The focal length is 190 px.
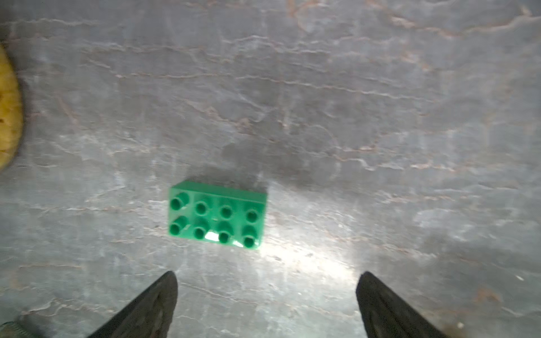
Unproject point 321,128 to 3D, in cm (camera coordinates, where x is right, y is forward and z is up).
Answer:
(3.6, 12.6, 2.7)

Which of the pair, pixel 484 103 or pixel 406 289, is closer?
pixel 484 103

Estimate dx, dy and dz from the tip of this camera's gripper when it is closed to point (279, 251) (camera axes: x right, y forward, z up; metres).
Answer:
(0.008, 0.049, -0.006)

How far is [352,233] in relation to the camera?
0.14 metres

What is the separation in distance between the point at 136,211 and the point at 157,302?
3.54 inches

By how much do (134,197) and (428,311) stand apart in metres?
0.24

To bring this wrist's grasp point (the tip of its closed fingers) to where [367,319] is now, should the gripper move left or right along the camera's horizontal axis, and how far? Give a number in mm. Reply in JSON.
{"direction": "right", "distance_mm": 46}

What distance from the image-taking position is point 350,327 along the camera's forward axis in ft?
0.50

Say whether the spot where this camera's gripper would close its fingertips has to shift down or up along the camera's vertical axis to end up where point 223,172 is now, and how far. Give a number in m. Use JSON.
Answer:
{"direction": "up", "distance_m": 0.050}

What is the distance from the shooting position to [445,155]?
125mm

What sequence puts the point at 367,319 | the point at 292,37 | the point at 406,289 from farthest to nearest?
the point at 406,289, the point at 292,37, the point at 367,319

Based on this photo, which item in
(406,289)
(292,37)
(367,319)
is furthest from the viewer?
(406,289)

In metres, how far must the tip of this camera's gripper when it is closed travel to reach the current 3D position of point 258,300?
0.08

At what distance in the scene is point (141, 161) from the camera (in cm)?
13.8

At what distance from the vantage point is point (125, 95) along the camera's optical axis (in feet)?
0.43

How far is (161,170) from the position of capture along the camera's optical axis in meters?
0.14

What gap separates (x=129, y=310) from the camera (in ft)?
0.22

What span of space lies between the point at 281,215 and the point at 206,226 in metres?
0.05

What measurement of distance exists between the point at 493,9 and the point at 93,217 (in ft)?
0.97

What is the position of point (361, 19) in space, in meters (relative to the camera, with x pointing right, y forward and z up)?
(0.056, 0.114, 0.086)

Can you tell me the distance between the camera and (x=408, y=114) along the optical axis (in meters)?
0.12

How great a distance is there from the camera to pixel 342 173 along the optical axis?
0.429ft

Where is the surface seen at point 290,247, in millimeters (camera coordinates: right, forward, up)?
(17, 143, -54)

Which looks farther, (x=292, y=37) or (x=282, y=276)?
(x=282, y=276)

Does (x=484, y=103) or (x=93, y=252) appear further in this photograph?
(x=93, y=252)

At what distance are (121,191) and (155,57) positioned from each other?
9.4 centimetres

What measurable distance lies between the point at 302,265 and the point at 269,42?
0.485ft
